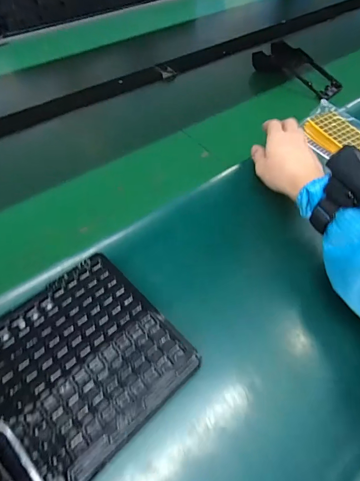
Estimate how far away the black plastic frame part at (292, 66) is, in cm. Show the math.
Endpoints: (253, 52), (340, 91)
Physical span ~ 19.0 cm
Apparent span = sqrt((340 - 253)**2 + (91 - 52)**2) = 95 px
Focal length ~ 340 px
Depth = focal length * physical span / apparent span = 340 * 19.0 / 95 = 68.0 cm
